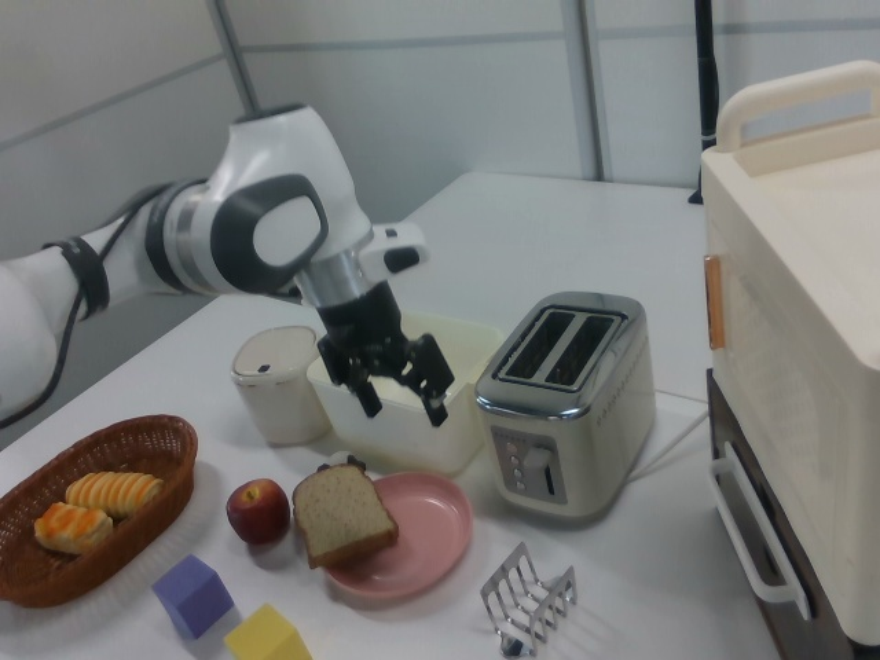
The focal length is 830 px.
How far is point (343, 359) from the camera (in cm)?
89.1
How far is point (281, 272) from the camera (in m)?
0.680
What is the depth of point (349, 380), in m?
0.881
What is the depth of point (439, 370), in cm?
82.2
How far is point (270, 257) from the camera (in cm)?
66.6
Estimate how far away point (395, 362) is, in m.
0.821
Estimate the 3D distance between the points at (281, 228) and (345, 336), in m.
0.157
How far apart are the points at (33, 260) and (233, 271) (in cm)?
14.9
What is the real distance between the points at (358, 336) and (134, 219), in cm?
22.4
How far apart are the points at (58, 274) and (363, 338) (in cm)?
27.2
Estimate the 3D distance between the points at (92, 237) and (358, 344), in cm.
25.2
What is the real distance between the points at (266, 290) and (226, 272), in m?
0.040
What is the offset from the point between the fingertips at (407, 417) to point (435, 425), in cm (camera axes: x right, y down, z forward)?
2.9, 0.4, -3.8
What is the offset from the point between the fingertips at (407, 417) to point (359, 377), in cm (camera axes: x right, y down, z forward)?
-4.9, -4.4, -2.1
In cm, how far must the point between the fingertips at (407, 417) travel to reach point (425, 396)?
7.0
